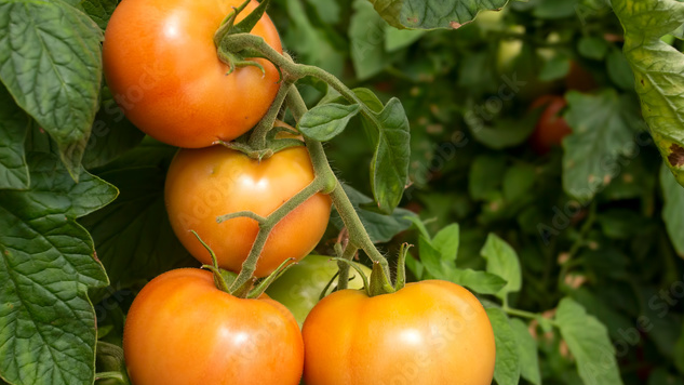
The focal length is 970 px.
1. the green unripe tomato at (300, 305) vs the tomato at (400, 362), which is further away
the green unripe tomato
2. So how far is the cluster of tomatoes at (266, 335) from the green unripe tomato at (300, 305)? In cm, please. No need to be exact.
8 cm
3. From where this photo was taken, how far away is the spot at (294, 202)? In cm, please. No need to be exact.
38 cm
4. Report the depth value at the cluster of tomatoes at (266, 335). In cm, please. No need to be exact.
37 cm
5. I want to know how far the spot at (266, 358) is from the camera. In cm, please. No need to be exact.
37 cm
